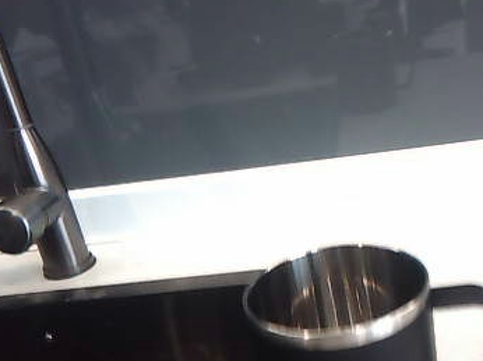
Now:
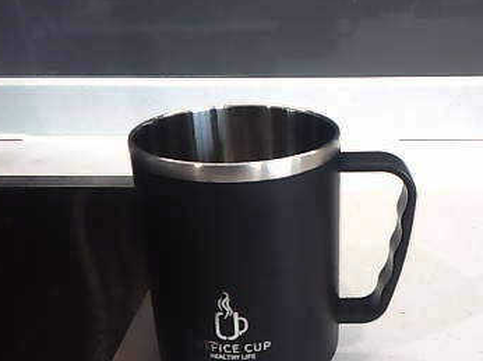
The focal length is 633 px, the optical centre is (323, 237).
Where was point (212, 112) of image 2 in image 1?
[309, 258]
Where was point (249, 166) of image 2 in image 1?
[354, 332]
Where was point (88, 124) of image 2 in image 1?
[179, 220]
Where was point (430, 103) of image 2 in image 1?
out of view
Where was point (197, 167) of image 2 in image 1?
[310, 333]
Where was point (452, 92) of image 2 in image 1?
out of view
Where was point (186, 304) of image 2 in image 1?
out of view
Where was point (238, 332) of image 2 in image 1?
out of view
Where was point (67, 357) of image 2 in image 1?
out of view
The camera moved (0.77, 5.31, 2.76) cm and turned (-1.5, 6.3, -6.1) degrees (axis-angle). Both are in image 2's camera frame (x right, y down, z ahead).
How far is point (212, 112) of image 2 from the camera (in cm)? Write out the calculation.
Match in image 1: (309, 258)
Lens distortion: small
Without the rotation = (309, 258) rotated by (1.5, -6.3, 6.1) degrees = (238, 236)
Parallax in y = 236 − 112 = 124 px
Pixels from centre = 236 − 237 = -1 px
Depth = (focal length × move down − pixels from centre × move ahead) / parallax = (633 × 5.31 − (-1) × 2.76) / 124 = (3361.23 − (-2.76)) / 124 = 3363.99 / 124 = 27.1 cm
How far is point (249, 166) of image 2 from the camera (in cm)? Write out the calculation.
Match in image 1: (354, 332)
Lens distortion: small
Without the rotation = (354, 332) rotated by (1.5, -6.3, 6.1) degrees = (275, 314)
Parallax in y = 314 − 166 = 148 px
Pixels from centre = 314 − 237 = 77 px
Depth = (focal length × move down − pixels from centre × move ahead) / parallax = (633 × 5.31 − 77 × 2.76) / 148 = (3361.23 − 212.52) / 148 = 3148.71 / 148 = 21.3 cm
